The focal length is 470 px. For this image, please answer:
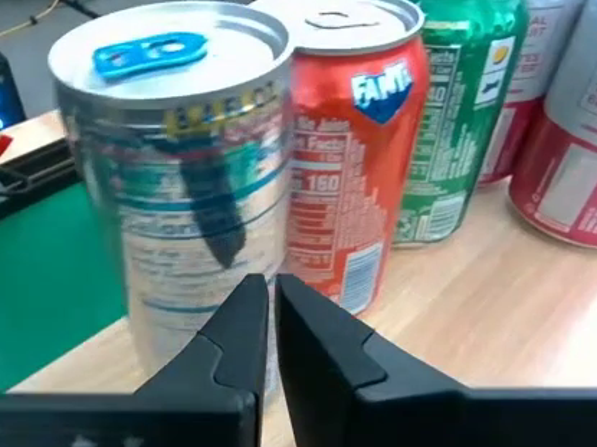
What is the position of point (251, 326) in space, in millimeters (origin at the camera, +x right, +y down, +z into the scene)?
(-8, 17, 77)

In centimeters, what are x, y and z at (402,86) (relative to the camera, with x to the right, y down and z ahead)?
(2.8, -3.8, 13.5)

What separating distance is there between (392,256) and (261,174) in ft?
0.48

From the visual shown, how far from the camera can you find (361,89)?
13.0 cm

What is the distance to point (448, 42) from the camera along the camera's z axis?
168 mm

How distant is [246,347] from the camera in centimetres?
7.0

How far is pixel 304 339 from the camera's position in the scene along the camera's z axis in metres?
0.08

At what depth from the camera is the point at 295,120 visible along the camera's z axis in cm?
13.3

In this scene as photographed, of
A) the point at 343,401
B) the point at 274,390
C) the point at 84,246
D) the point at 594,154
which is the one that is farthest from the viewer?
the point at 84,246

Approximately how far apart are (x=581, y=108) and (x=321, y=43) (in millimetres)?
136

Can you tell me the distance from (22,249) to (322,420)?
0.44m

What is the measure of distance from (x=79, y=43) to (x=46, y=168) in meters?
0.46

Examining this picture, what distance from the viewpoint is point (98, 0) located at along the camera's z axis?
3.32 meters

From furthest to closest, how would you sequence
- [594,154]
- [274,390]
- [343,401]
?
[594,154]
[274,390]
[343,401]

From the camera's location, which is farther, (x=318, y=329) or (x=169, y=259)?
(x=169, y=259)

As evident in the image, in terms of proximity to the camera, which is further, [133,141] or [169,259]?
[169,259]

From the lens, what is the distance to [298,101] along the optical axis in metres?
0.13

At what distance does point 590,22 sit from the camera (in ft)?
0.66

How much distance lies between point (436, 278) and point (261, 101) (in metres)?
0.16

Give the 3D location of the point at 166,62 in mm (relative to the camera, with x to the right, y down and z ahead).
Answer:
(-28, -34, 94)

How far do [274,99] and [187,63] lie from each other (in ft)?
0.07

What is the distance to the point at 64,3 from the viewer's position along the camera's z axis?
3.29 metres

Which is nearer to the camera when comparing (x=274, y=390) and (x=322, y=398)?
(x=322, y=398)
